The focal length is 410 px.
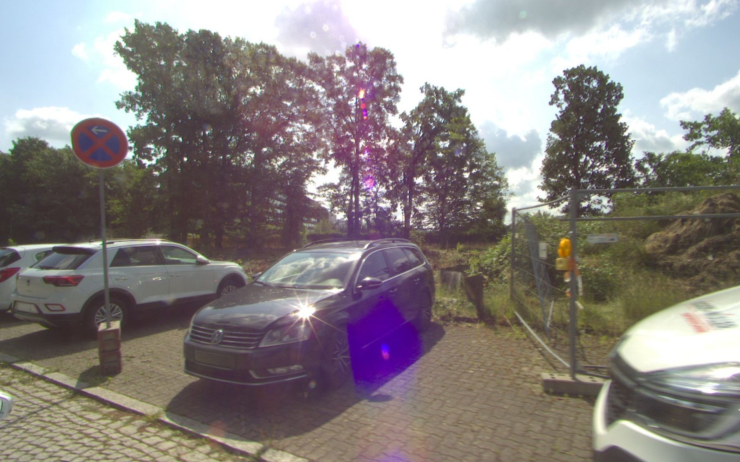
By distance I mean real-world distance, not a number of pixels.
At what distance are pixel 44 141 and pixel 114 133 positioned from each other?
291ft

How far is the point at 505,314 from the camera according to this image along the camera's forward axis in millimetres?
7220

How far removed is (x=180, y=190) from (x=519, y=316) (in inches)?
2102

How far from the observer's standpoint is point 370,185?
54999mm

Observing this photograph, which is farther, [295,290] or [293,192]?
[293,192]

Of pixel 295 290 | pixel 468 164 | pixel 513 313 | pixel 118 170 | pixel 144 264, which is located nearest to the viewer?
pixel 295 290

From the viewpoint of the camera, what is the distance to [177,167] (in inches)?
1987

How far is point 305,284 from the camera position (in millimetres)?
6348

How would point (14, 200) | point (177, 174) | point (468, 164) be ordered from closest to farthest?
point (468, 164)
point (177, 174)
point (14, 200)

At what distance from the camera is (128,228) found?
179ft

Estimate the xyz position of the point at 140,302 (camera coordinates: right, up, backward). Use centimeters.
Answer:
(-403, -121, -715)

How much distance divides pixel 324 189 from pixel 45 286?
47.6 m

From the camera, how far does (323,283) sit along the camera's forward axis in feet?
21.1

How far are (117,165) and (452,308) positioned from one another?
5.99 meters

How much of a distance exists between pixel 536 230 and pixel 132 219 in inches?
2225

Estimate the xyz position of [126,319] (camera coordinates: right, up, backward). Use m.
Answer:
(-4.16, -1.46, -6.96)

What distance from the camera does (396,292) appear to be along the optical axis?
18.8ft

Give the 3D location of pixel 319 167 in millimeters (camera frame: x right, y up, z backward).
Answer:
(-6389, 7802, -51720)

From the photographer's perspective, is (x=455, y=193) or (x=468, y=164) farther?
(x=455, y=193)

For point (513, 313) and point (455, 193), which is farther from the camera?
point (455, 193)

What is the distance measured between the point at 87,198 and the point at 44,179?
6220 millimetres

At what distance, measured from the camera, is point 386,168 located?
54435 millimetres

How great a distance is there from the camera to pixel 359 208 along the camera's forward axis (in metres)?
51.8
